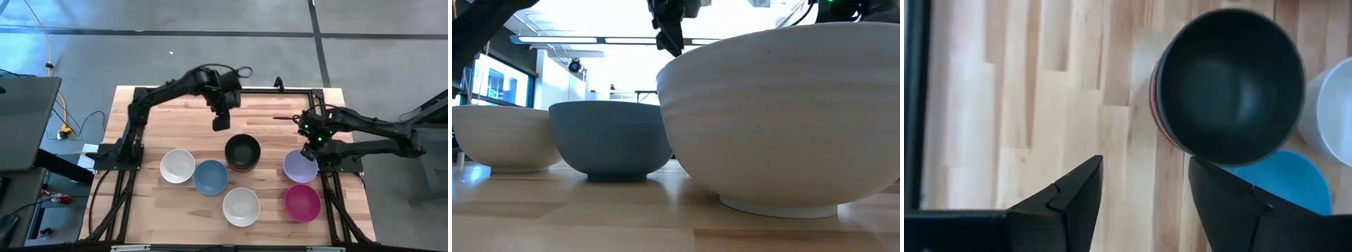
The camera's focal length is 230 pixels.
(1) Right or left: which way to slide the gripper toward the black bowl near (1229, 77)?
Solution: Right
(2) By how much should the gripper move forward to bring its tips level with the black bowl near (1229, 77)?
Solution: Approx. 18.8 centimeters
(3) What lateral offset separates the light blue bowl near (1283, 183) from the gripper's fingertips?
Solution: 22.0 centimeters right
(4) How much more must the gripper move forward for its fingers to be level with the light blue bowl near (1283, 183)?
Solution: Approx. 19.4 centimeters
